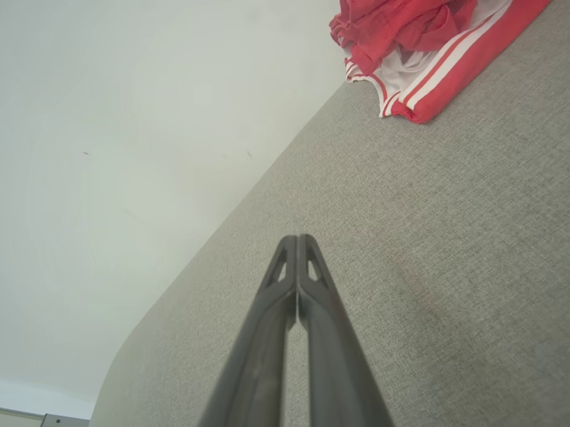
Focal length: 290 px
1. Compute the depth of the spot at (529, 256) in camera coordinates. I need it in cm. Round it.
12cm
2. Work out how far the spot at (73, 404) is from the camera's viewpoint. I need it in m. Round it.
1.04m
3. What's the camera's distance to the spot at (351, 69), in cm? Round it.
37cm
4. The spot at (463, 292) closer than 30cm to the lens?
yes
